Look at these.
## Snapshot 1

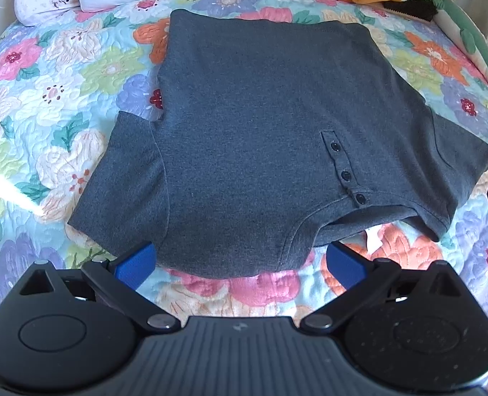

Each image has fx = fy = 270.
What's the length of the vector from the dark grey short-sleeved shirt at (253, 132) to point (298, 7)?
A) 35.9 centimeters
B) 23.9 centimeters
A)
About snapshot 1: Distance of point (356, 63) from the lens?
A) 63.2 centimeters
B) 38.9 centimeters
B)
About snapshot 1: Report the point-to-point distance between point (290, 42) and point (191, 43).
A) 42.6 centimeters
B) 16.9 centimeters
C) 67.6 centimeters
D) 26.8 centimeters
B)
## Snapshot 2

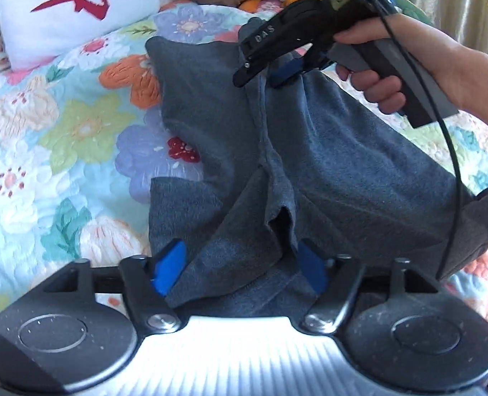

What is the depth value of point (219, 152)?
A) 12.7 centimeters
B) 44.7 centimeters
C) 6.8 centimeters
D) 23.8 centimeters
D)
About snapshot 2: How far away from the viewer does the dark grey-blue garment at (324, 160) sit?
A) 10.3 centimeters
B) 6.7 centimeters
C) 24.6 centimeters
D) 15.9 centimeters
C)
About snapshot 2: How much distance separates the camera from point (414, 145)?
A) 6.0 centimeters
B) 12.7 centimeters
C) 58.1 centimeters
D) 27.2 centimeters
D)
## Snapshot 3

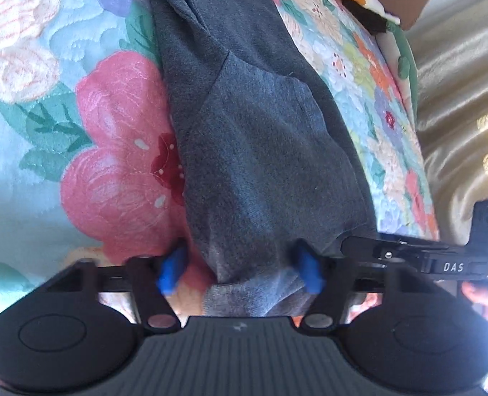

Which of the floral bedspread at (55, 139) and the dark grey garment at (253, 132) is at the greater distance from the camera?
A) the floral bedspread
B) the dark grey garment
B)
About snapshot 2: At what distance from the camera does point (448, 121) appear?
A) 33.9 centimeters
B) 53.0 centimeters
A)
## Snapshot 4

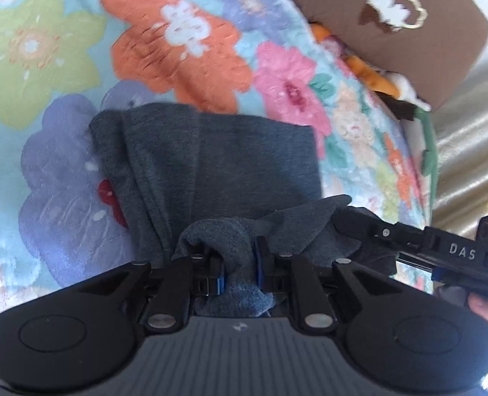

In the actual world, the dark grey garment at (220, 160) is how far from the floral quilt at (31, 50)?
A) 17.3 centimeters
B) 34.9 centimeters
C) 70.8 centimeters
A)
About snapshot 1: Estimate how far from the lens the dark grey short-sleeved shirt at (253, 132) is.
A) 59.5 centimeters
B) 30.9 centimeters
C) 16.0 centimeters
B)
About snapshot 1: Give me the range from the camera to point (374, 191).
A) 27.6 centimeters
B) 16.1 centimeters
A)
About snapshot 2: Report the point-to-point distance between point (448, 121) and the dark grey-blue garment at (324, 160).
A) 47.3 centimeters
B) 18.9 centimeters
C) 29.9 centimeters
C)
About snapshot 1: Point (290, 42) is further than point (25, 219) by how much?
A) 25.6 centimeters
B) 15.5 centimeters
B)
